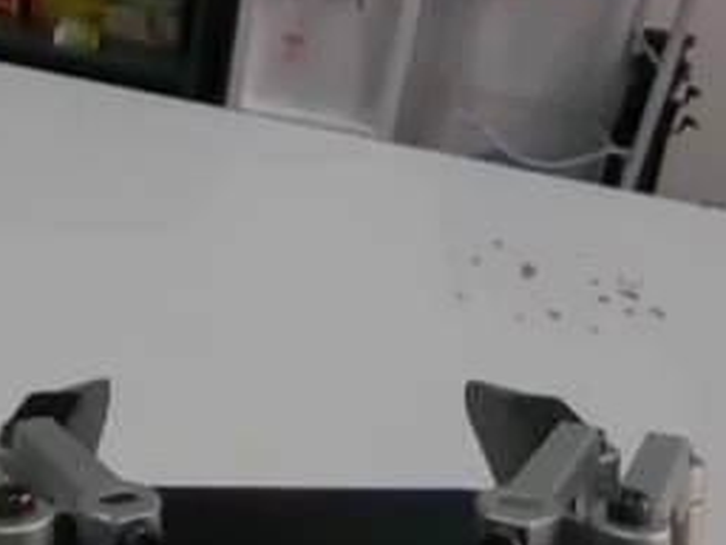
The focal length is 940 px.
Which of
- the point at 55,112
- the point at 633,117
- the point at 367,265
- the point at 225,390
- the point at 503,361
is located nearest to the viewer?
the point at 225,390

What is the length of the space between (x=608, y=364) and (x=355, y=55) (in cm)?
120.5

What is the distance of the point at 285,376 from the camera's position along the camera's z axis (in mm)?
412

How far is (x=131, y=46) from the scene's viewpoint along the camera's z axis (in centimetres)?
177.1

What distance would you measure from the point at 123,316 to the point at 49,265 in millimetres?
54

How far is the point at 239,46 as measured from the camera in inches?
61.70

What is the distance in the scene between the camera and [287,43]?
1.583 m

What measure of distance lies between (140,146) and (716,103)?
1652 mm

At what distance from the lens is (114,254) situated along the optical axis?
0.465 metres

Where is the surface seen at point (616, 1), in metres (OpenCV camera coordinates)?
(0.493, -0.533, 1.874)

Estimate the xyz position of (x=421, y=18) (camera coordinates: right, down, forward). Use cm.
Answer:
(11.5, -51.7, 190.3)

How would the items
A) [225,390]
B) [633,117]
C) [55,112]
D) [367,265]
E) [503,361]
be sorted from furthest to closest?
[633,117], [55,112], [367,265], [503,361], [225,390]

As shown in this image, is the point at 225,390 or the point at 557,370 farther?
the point at 557,370

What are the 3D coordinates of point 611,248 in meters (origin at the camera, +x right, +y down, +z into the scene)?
(0.148, -0.016, 0.594)

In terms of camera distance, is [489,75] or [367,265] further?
[489,75]

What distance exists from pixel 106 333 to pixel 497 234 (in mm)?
261

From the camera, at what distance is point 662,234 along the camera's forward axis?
2.055ft

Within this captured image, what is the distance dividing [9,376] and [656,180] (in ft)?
5.675

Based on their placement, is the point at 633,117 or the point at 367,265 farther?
the point at 633,117

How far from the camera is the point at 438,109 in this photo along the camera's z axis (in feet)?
6.506

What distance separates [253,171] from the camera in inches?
22.89

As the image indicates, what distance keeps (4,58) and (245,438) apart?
5.077 feet

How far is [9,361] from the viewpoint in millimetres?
376
